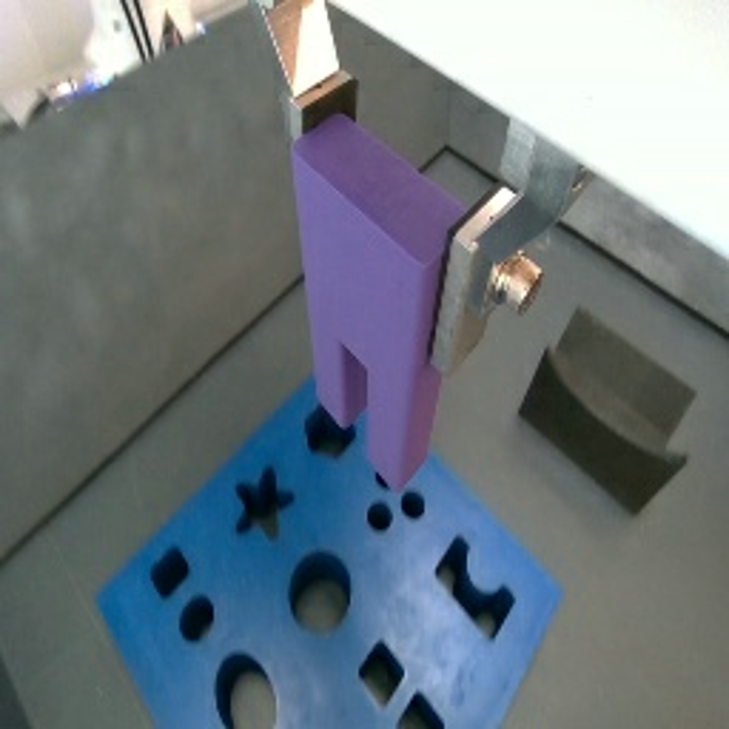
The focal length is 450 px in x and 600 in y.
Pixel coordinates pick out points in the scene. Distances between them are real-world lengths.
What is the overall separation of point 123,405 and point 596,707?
0.424 m

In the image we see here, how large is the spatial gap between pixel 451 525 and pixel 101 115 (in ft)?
1.279

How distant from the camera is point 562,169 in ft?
0.292

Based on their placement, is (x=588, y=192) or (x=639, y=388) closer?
(x=639, y=388)

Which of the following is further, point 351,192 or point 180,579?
point 180,579

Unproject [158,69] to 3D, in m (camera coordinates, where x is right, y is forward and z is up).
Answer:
(-0.184, 0.411, 0.208)

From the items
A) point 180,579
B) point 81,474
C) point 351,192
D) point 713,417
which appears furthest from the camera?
point 713,417

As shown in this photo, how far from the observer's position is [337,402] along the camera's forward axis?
19.3 centimetres

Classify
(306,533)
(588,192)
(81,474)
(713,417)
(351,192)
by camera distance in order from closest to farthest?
(351,192) → (306,533) → (81,474) → (713,417) → (588,192)

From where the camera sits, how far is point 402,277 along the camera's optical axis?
0.381 feet

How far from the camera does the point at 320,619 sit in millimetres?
340

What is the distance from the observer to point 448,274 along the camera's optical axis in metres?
0.114

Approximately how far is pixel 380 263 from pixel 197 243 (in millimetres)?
360

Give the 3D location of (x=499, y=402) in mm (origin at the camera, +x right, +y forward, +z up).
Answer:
(142, 441, -26)

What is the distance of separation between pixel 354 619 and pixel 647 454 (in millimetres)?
251

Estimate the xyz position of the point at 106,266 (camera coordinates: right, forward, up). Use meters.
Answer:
(-0.219, 0.389, 0.067)

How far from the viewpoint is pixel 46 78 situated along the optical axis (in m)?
0.709

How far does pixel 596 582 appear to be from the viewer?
36.2 cm

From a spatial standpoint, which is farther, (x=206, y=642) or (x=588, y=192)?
(x=588, y=192)

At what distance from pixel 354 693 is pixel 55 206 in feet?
1.199

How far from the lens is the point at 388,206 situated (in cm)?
12.0

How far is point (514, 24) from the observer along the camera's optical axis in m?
0.071

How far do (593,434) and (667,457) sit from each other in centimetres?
5.4
